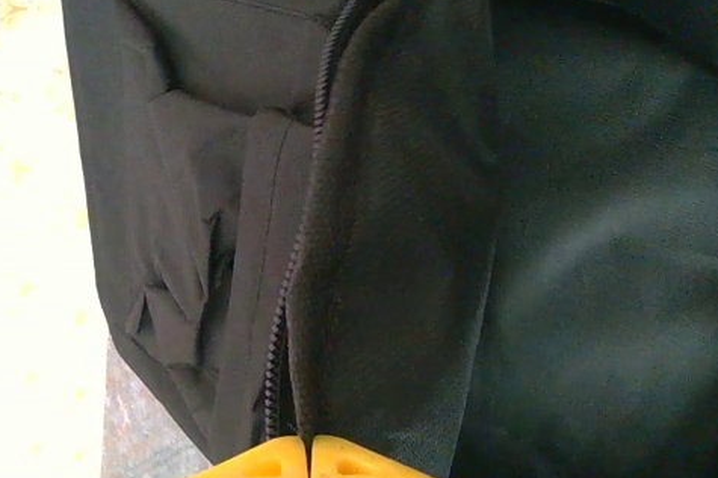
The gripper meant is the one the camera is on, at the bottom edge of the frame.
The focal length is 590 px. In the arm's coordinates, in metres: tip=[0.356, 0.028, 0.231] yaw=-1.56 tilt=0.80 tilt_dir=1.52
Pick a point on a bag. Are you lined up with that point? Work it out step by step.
Bag: pixel (434, 158)
Going straight down, the gripper lands at: (691, 190)
Error right in the image ≈ -0.034 m
Error up in the image ≈ 0.029 m
Image right, in the arm's axes = (cos(yaw), sin(yaw)) = (cos(-1.56), sin(-1.56)) = (0.011, -1.000)
Image up, in the arm's axes = (-sin(yaw), cos(yaw)) = (1.000, 0.011)
Move = error right × image right + error up × image up = -0.034 × (0.011, -1.000) + 0.029 × (1.000, 0.011) = (0.029, 0.034) m
Goal = tip + move = (0.356, 0.028) + (0.029, 0.034) = (0.385, 0.062) m
Length of the move = √(0.029² + 0.034²) = 0.045 m
Lined up (within 0.02 m)? 0.045 ≥ 0.02, so no
